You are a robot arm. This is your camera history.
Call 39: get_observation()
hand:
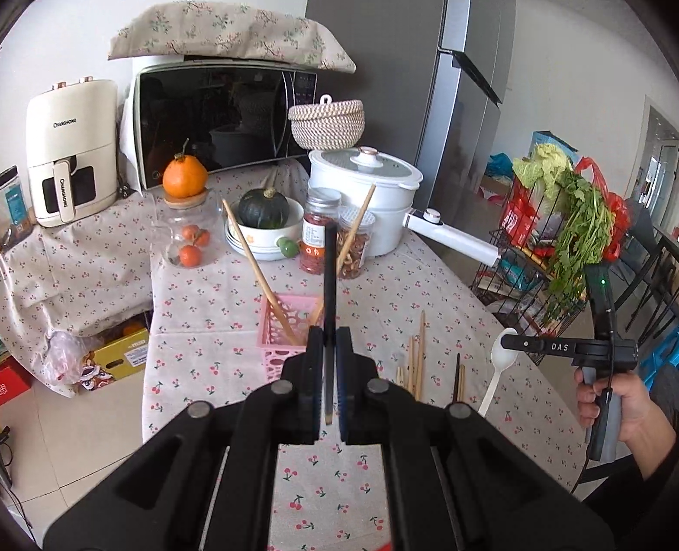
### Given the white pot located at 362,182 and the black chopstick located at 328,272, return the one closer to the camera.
The black chopstick

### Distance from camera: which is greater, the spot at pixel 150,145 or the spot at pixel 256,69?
The spot at pixel 256,69

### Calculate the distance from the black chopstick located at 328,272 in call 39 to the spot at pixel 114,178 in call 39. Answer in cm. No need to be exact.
59 centimetres

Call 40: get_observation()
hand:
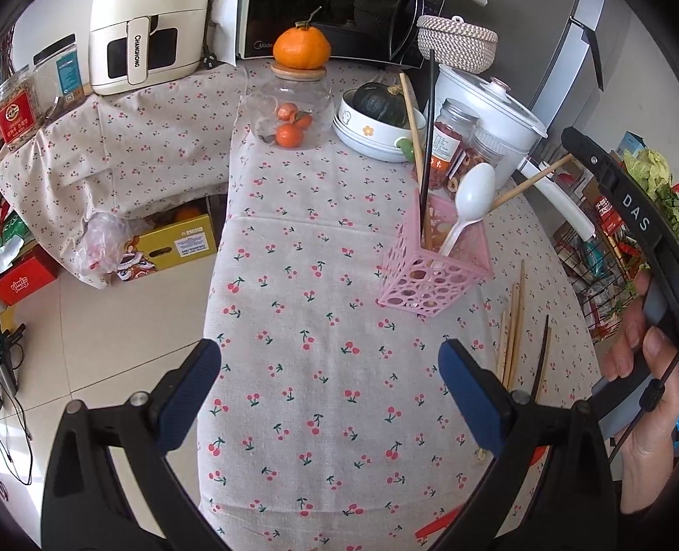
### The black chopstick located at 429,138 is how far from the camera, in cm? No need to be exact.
19 centimetres

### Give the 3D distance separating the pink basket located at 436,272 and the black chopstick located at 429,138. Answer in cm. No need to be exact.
11 centimetres

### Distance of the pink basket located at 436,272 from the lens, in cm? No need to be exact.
21 centimetres

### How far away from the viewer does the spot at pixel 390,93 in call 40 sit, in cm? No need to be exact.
35 centimetres

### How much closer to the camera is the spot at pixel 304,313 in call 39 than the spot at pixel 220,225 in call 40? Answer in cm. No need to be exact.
27 centimetres

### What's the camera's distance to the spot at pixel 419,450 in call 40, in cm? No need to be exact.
20 centimetres

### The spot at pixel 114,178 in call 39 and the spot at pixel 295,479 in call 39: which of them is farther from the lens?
The spot at pixel 114,178 in call 39

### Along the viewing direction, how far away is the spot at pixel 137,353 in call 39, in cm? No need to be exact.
50 centimetres

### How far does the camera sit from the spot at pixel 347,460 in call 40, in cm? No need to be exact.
18 centimetres

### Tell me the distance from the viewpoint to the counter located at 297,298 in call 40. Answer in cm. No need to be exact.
26 centimetres

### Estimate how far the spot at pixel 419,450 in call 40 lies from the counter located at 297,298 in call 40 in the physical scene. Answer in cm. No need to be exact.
19 centimetres

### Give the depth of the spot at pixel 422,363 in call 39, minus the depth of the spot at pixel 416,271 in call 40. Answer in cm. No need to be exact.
15 centimetres

